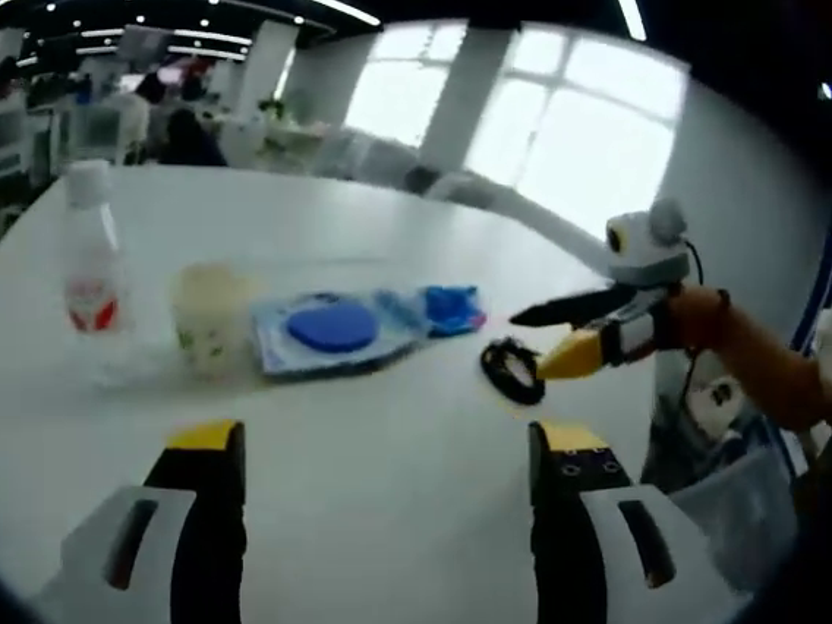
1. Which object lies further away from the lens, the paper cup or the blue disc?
blue disc
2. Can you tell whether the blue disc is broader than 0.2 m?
no
